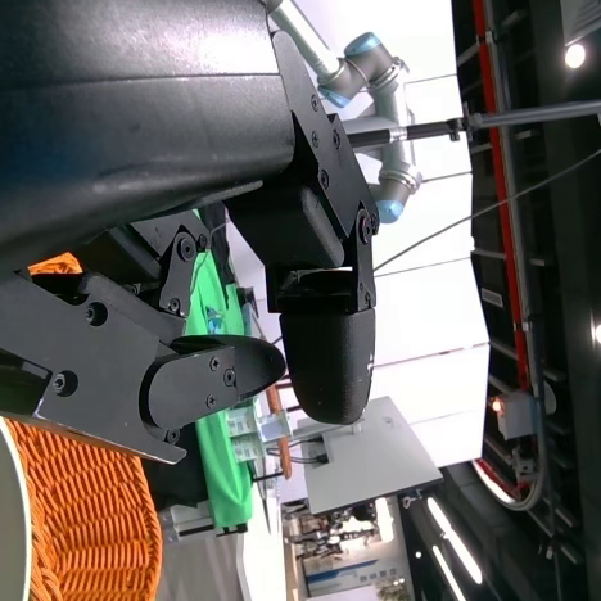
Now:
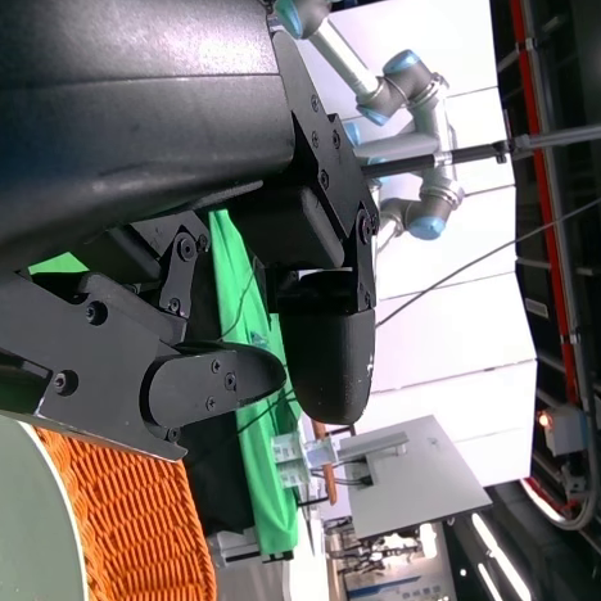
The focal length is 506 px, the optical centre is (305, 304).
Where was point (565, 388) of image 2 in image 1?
[517, 375]
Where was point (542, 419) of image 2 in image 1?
[495, 404]
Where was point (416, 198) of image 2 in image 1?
[375, 181]
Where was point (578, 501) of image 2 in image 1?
[527, 483]
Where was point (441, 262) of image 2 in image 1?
[399, 247]
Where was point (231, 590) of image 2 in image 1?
[186, 565]
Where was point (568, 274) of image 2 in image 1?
[521, 263]
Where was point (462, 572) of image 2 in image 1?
[418, 554]
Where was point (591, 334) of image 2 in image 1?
[542, 322]
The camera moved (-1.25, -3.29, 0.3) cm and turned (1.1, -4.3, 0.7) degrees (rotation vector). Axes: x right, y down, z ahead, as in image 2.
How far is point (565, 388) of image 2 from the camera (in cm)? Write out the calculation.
In image 1: (517, 375)
Lens distortion: small
Without the rotation = (517, 375) rotated by (-1.1, 4.3, -0.7) degrees = (565, 385)
Shift in y = 385 - 388 = -3 px, too small to triangulate
Depth ≈ 416.0 cm
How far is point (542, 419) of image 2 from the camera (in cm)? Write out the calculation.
In image 1: (495, 404)
Lens distortion: small
Without the rotation = (495, 404) rotated by (-1.1, 4.3, -0.7) degrees = (542, 415)
Shift in y = 415 - 419 = -4 px, too small to triangulate
Depth ≈ 429.7 cm
